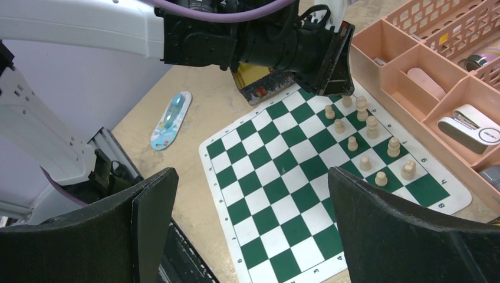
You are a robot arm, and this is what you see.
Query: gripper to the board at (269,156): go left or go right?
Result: right
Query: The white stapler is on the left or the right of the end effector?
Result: right
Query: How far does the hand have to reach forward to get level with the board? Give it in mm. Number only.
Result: 194
